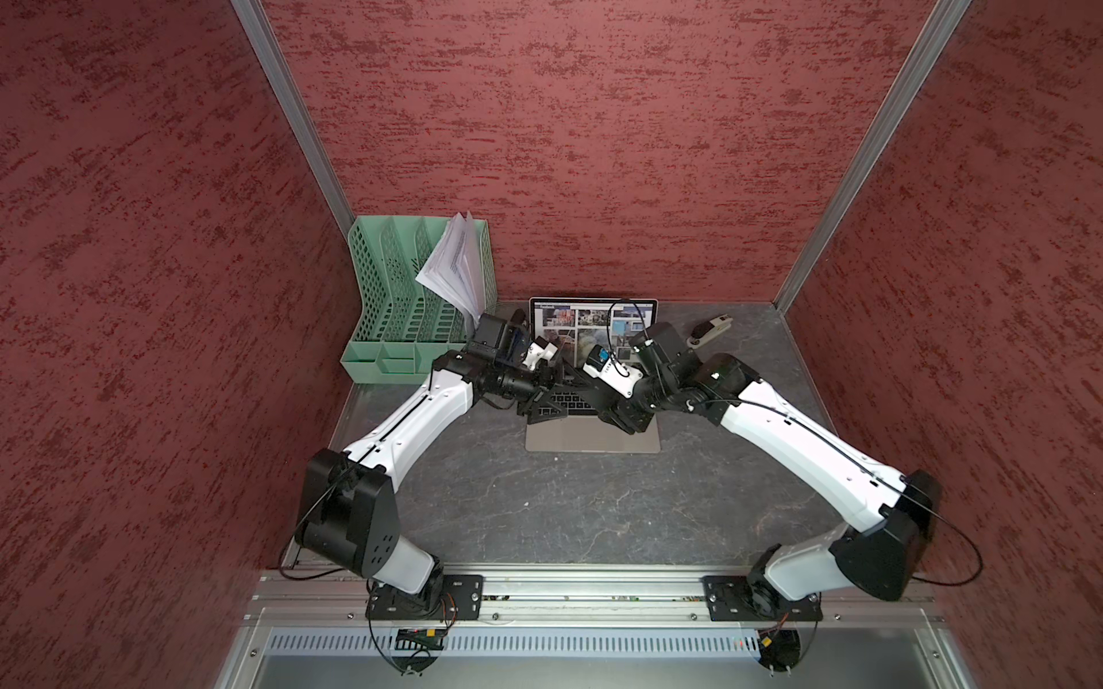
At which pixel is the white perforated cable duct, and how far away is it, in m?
(741, 642), 0.719 m
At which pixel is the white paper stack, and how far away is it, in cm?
(456, 267), 89.3 cm
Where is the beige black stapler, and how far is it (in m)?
(702, 331), 1.110 m
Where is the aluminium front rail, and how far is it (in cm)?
(623, 602), 76.8 cm
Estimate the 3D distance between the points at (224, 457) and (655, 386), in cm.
71.0
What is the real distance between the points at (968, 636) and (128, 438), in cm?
130.1
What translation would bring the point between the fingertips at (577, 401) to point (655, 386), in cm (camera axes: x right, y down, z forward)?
11.1, -4.3, -14.8
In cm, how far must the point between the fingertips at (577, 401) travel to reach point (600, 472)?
23.5
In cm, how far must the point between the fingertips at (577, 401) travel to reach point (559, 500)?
24.9
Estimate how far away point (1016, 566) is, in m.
0.621
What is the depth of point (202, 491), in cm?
64.7
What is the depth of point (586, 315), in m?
0.989
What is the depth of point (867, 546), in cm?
42.5
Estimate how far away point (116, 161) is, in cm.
51.9
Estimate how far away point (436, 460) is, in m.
0.925
